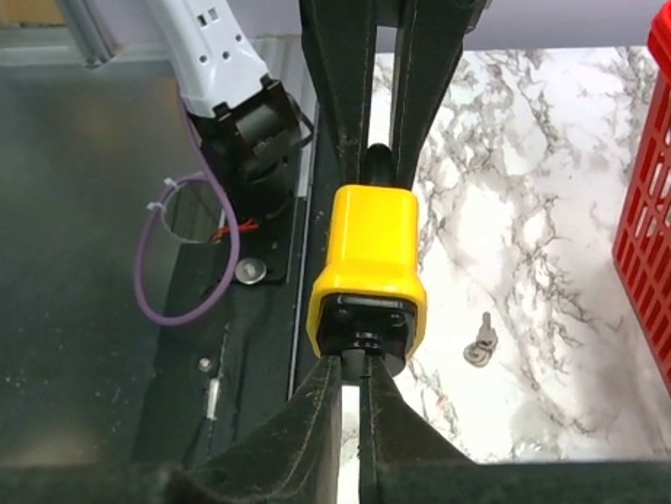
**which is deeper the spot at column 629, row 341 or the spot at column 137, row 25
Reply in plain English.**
The spot at column 137, row 25 is deeper.

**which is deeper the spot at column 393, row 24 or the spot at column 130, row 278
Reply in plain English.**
The spot at column 130, row 278 is deeper.

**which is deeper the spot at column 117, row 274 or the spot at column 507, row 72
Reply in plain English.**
The spot at column 507, row 72 is deeper.

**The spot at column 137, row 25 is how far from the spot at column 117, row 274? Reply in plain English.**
It's about 373 mm.

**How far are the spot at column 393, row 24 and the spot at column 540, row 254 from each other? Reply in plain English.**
Straight line: 432 mm.

